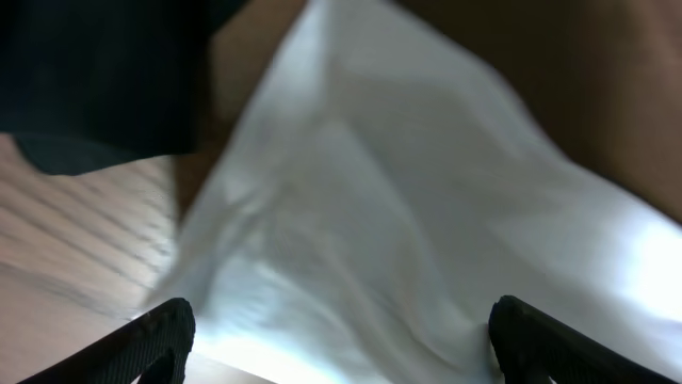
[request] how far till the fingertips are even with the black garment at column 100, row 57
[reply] About 0.01 metres
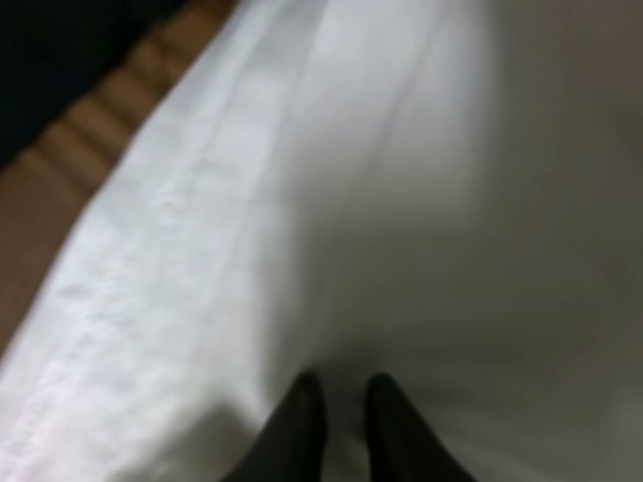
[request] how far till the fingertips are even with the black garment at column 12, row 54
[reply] About 0.03 metres
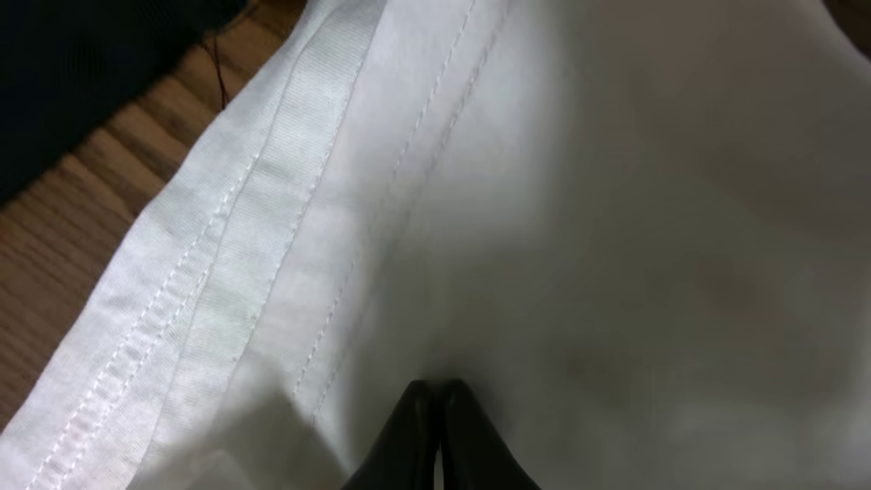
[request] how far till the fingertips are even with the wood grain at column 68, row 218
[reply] About 0.02 metres
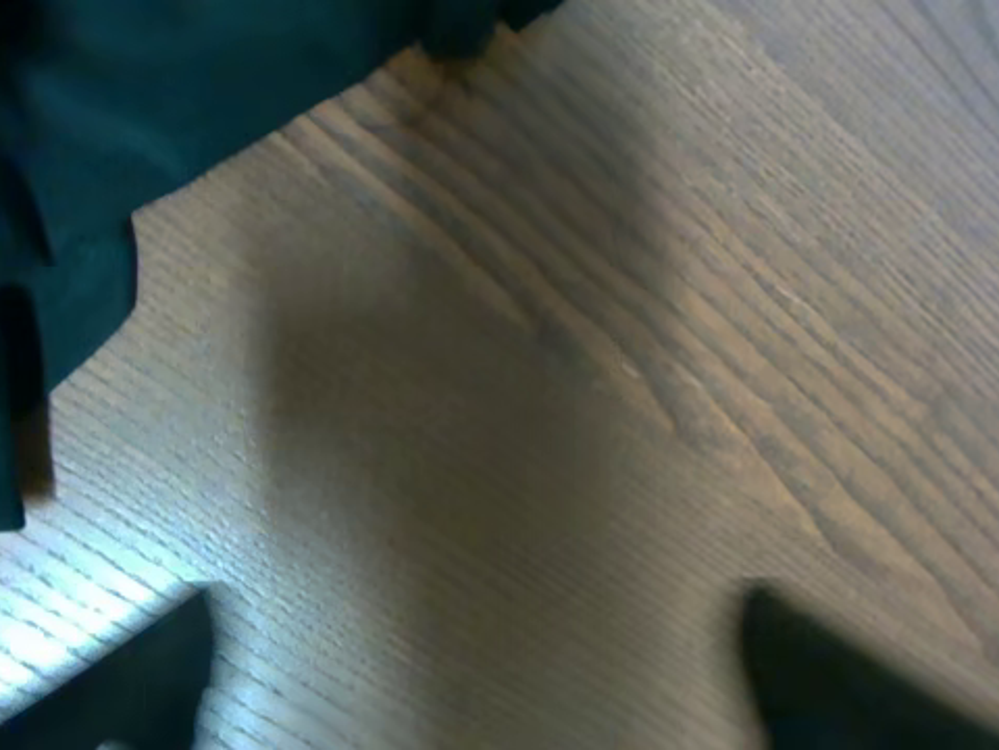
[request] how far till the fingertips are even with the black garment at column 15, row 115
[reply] About 0.10 metres
